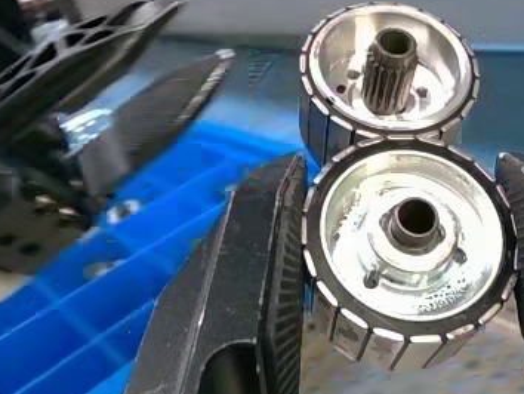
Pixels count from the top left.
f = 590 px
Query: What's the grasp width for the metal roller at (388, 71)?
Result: about 31mm
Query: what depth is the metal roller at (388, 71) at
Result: about 98mm
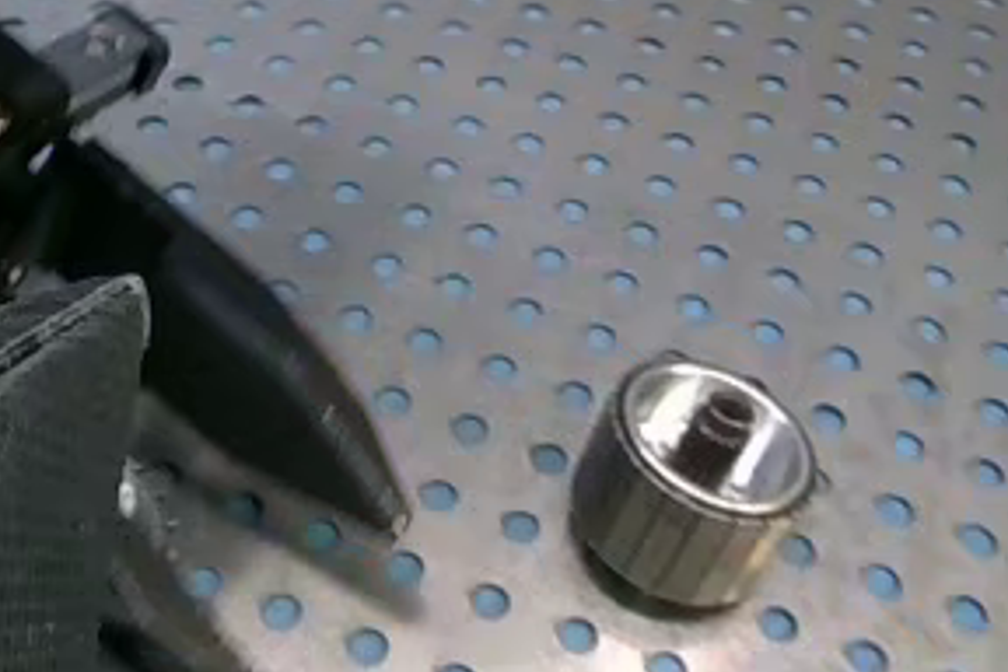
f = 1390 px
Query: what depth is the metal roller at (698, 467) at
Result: about 209mm
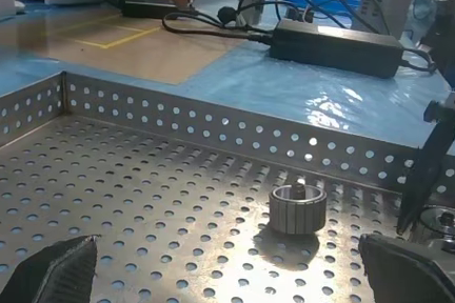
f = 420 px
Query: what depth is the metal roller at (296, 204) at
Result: about 249mm
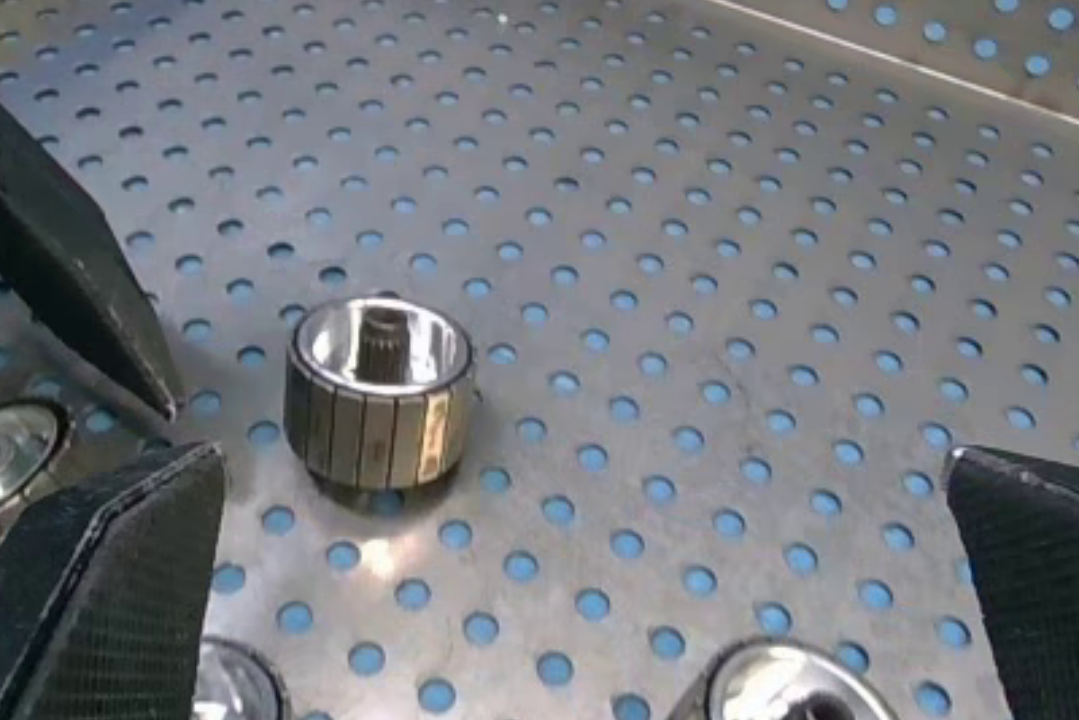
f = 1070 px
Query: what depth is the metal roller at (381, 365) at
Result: about 204mm
